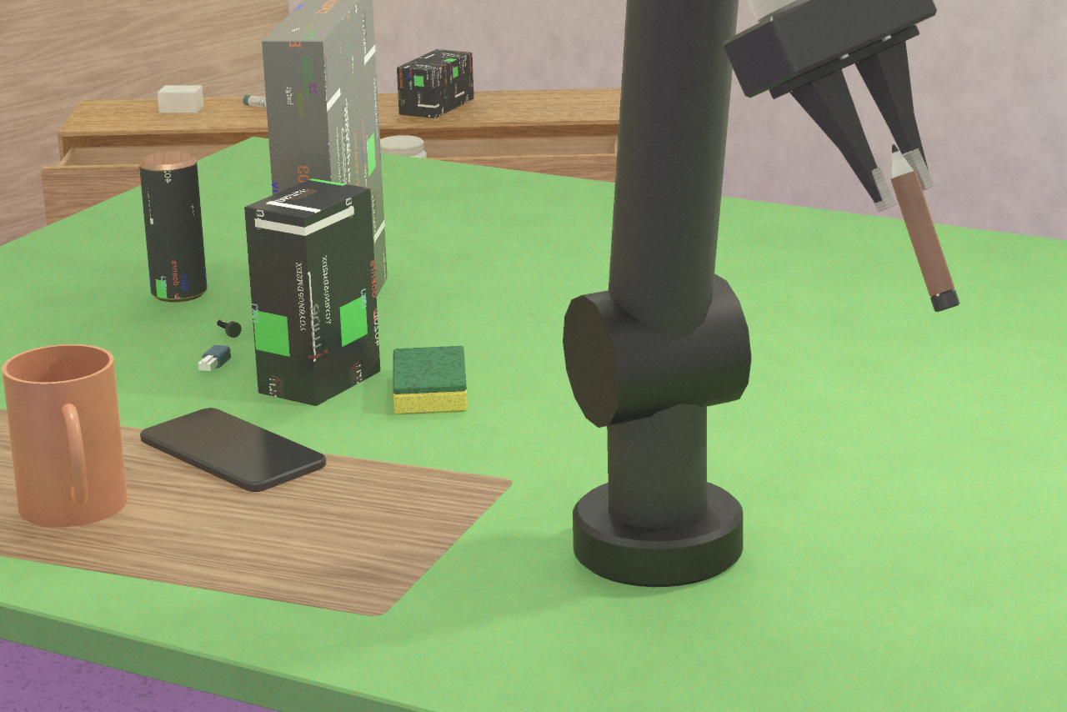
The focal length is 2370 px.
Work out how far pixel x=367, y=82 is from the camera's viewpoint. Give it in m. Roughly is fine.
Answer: 2.2
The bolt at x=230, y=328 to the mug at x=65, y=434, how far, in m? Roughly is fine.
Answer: 0.4
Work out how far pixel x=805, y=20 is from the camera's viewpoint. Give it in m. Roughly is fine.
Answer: 1.3
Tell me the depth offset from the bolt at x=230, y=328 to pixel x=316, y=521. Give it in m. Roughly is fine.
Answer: -0.4
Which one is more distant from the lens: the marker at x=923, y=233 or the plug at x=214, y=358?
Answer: plug
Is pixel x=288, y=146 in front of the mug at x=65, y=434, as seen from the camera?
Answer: no
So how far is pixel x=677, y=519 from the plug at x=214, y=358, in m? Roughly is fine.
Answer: 0.6
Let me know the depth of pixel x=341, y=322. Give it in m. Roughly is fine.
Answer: 2.0
